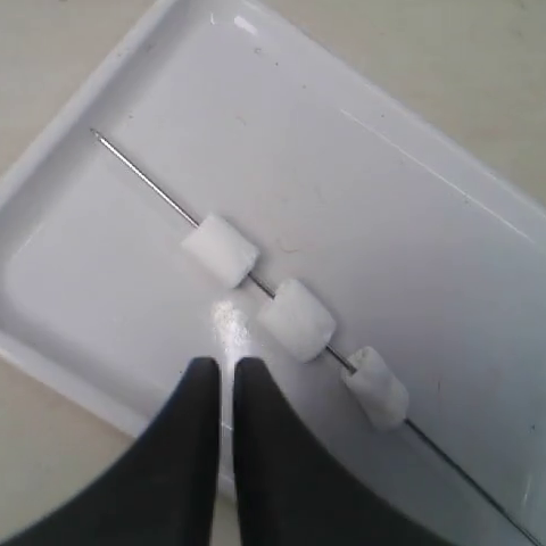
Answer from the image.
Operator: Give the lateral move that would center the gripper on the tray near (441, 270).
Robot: 9.8 centimeters right
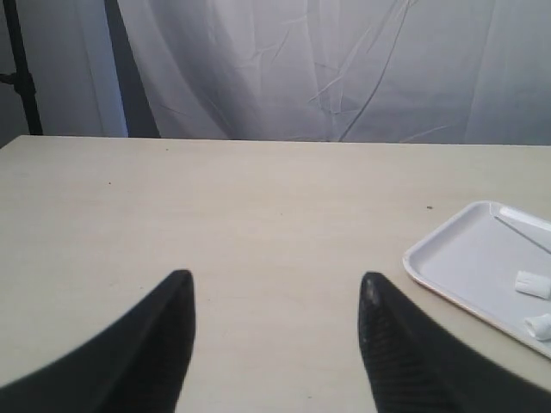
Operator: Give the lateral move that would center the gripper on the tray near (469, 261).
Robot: 19.1 centimeters right
